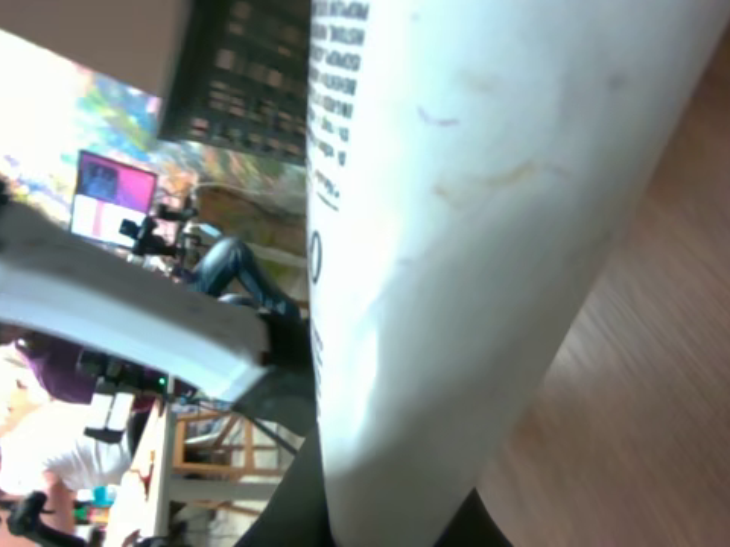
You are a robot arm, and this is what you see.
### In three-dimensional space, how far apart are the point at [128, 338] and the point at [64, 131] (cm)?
223.8 cm

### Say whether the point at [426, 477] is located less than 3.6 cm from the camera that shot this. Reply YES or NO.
NO

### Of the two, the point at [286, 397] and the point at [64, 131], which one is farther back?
the point at [64, 131]

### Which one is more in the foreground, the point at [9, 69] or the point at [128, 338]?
the point at [128, 338]

